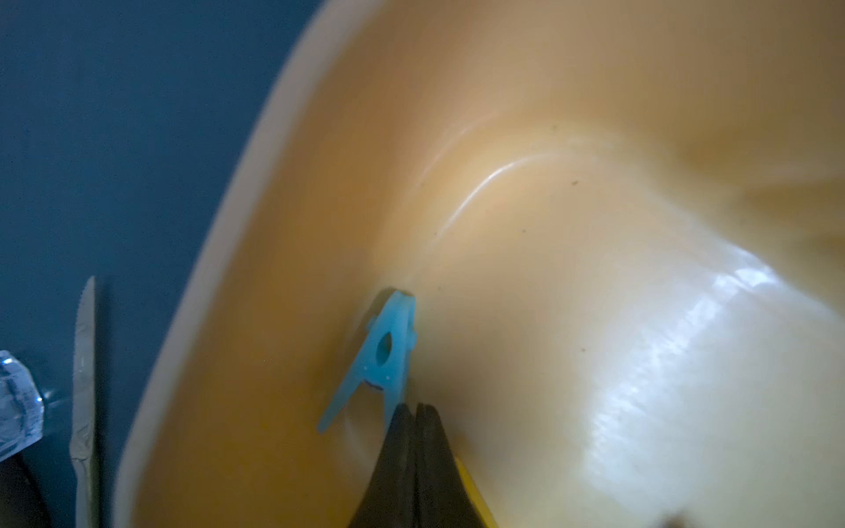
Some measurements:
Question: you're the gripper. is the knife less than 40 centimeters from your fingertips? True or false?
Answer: True.

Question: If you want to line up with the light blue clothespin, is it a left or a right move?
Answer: Left.

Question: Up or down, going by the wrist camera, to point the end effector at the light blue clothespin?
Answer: Up.

